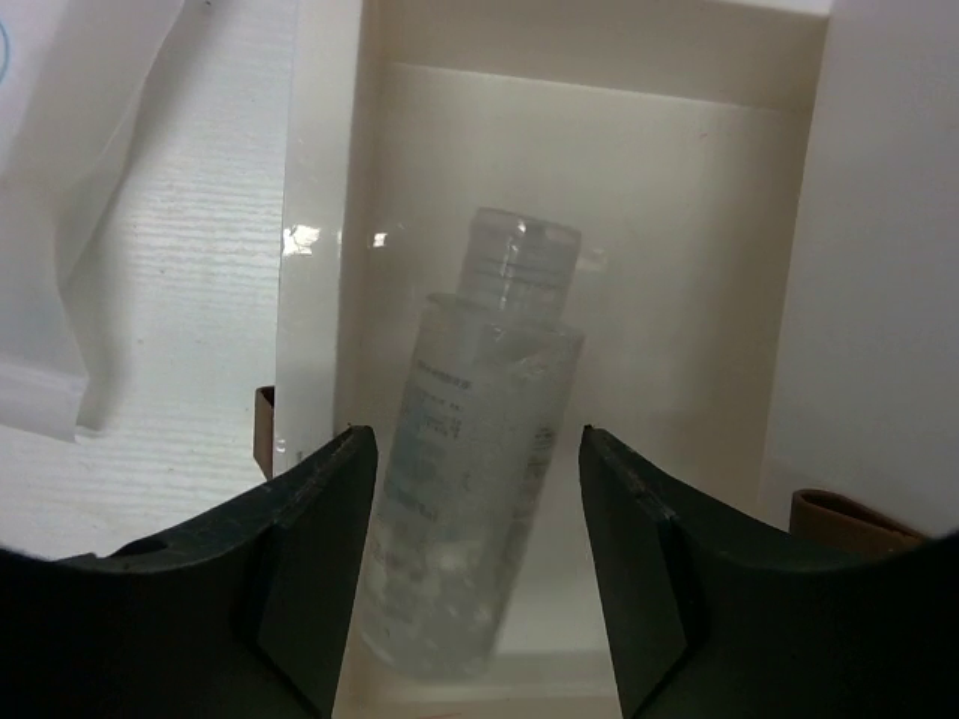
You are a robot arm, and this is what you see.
How far does the brown knob at (839, 517) sit from the gripper fingertips? Around 3.2 inches
What lateral offset do the fingertips have to make up to be aligned with the white box at (719, 225)? Right by 3.5 inches
How far should I advance the hand so its fingertips are level with the white box at (719, 225)? Around 3.7 inches
